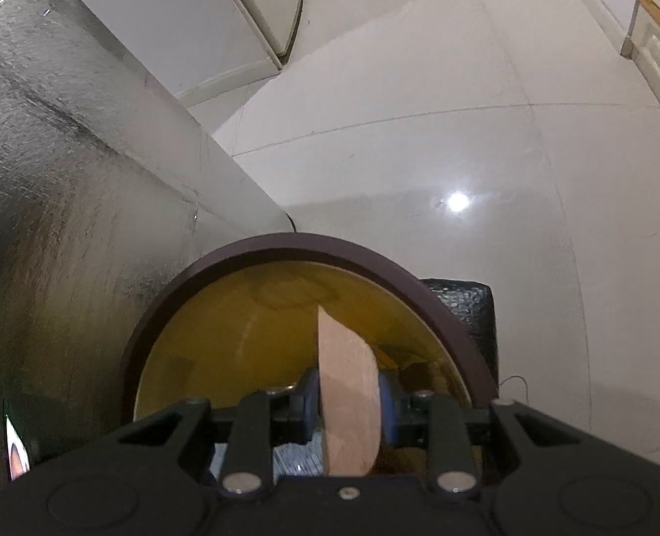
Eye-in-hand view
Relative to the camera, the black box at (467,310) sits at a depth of 40 centimeters.
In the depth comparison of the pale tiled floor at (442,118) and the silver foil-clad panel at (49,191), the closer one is the silver foil-clad panel.
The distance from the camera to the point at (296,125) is 93 centimeters.
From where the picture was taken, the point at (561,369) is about 54 centimeters away.
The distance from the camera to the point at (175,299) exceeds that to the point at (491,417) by 14 centimeters.
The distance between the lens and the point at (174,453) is 6 centimeters.
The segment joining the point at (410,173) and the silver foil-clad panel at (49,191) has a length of 67 centimeters.
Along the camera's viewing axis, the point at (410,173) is 76 centimeters out.
